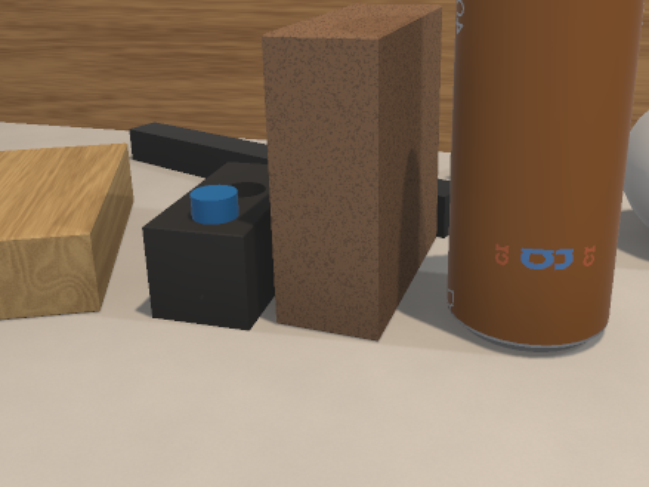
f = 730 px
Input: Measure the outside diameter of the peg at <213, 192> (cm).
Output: Approximately 1.6 cm
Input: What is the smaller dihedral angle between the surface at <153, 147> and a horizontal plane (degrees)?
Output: Approximately 90°
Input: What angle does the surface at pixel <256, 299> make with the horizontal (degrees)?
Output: Approximately 90°
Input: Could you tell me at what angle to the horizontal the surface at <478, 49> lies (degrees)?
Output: Approximately 90°
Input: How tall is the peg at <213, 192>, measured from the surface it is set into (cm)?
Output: Approximately 0.9 cm
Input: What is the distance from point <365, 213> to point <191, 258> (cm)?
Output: Approximately 6.3 cm
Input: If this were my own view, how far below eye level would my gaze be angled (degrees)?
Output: Approximately 24°
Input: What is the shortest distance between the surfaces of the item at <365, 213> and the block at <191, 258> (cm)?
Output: Approximately 0.8 cm
